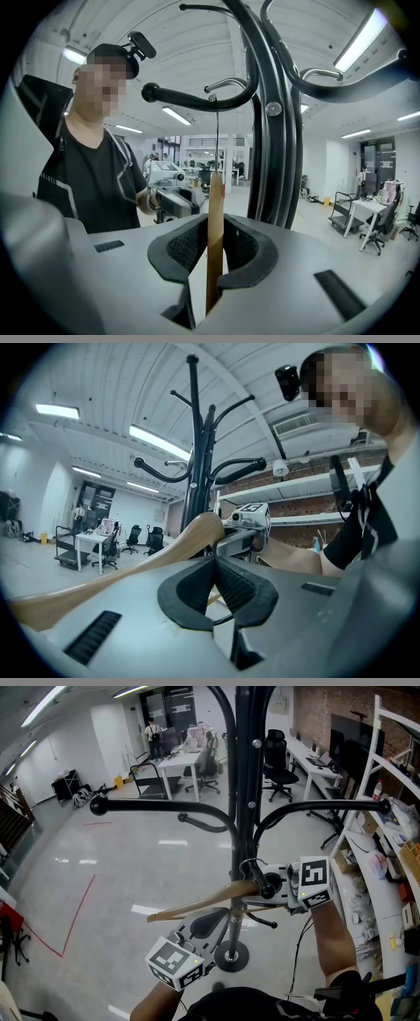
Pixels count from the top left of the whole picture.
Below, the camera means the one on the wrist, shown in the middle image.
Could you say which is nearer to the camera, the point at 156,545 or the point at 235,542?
the point at 235,542

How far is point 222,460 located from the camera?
228.0 centimetres

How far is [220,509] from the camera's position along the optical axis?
6.116 ft

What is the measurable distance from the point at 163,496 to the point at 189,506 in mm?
5092

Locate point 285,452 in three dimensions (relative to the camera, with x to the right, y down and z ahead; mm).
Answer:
(1271, -996, 1349)

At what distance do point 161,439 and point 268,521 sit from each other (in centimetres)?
182.5

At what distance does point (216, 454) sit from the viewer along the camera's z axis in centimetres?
211.4

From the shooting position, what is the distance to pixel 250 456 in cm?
201.3

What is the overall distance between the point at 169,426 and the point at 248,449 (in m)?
1.612

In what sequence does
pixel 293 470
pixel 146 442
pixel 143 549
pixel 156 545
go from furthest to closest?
1. pixel 143 549
2. pixel 156 545
3. pixel 146 442
4. pixel 293 470

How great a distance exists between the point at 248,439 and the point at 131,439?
8.162 ft

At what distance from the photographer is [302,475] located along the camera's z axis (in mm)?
1379

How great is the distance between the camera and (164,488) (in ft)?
13.061

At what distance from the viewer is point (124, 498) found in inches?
155.29

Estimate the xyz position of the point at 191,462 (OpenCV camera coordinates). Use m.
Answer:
(-0.047, -0.107, 0.211)

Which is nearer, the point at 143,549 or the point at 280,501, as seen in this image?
the point at 280,501

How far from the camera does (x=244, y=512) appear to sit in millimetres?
249
